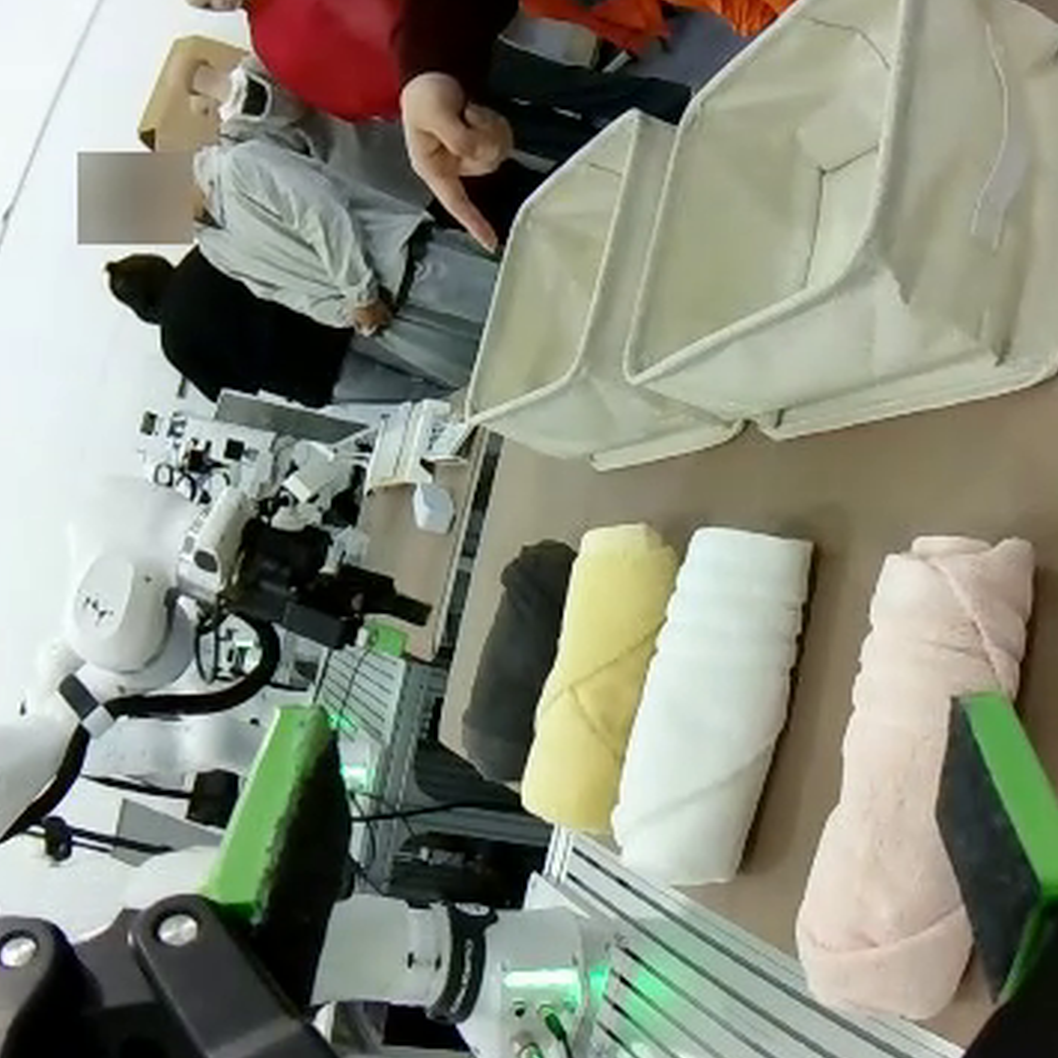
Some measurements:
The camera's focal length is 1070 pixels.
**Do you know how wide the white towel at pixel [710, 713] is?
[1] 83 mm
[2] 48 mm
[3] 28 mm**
1

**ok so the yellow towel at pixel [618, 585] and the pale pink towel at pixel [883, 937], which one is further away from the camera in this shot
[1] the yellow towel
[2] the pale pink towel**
1

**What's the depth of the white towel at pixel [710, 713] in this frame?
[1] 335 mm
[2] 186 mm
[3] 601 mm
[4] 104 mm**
3

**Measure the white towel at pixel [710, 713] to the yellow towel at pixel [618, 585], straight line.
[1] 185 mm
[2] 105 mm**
1

